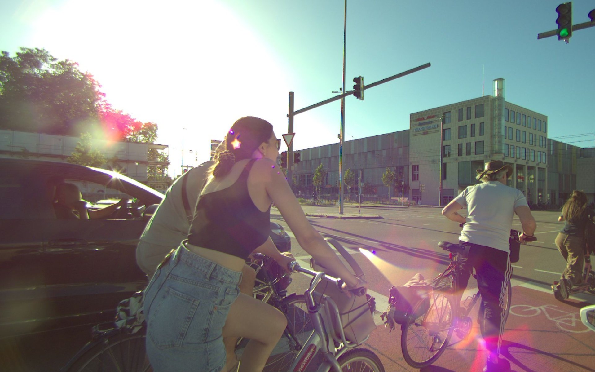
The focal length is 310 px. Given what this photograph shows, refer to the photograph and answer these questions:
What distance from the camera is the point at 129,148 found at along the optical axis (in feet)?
145

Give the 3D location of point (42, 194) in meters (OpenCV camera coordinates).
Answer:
(-2.83, 0.06, 3.37)

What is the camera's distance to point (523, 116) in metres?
67.5

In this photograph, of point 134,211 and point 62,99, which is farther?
point 62,99

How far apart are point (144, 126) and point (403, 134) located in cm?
6077

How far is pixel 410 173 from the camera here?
7254 centimetres

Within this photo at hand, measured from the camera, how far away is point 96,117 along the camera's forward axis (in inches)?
1908

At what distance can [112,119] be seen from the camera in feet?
170

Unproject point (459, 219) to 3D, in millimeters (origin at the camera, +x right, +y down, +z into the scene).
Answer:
(1456, 271, 2781)

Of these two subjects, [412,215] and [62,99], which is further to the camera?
[62,99]

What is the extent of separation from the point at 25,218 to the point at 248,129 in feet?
8.12

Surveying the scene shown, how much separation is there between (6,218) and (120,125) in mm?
68424

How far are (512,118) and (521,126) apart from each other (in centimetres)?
409

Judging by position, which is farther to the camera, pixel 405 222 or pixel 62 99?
pixel 62 99

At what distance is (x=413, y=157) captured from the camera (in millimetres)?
71930

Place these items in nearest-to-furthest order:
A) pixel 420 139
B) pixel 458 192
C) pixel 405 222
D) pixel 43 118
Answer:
pixel 458 192
pixel 405 222
pixel 43 118
pixel 420 139

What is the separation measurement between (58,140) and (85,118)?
47.8 feet

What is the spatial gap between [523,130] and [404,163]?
84.4ft

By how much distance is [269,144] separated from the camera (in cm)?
132

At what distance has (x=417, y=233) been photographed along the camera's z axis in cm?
1046

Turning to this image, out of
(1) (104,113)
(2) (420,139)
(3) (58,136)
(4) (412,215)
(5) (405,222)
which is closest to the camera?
(5) (405,222)

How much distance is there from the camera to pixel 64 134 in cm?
4005

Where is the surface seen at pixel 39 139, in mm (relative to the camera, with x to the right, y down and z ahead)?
(-32980, -5894, 38679)
